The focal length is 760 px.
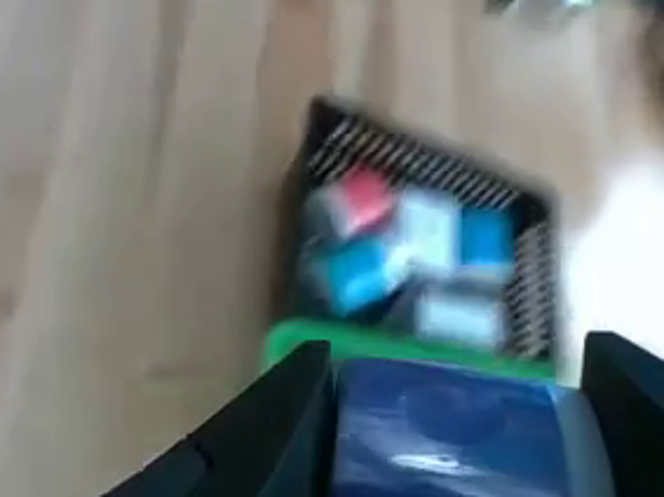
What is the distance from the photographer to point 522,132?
0.516 metres

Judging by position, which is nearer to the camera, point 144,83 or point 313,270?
point 313,270

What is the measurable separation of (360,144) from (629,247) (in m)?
0.249

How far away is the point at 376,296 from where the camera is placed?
338 millimetres

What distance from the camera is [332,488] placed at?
0.286 ft

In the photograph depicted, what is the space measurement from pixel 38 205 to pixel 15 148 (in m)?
0.027

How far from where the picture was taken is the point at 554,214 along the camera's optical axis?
1.369ft

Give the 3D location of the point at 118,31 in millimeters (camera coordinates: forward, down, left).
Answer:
(390, -107, 104)

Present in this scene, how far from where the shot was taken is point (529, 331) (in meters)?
0.398

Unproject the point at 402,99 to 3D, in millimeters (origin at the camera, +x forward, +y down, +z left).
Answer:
(472, -92, -44)

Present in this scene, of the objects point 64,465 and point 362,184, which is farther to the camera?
point 362,184

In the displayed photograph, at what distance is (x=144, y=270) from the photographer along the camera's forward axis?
350 mm

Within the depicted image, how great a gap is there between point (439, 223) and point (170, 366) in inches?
6.16

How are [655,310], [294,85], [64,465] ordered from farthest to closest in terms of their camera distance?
[655,310], [294,85], [64,465]

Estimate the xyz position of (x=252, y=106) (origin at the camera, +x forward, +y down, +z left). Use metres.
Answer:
(0.414, -0.075, 0.041)

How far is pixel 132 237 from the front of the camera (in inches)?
13.90

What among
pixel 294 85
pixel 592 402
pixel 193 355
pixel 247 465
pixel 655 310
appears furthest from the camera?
pixel 655 310

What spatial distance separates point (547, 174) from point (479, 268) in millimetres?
145

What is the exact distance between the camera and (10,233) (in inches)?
12.91

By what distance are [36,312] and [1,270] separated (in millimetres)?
22

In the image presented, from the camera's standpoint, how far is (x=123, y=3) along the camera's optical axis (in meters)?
0.398

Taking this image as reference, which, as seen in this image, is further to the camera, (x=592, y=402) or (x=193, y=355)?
(x=193, y=355)

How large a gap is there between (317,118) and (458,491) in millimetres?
296
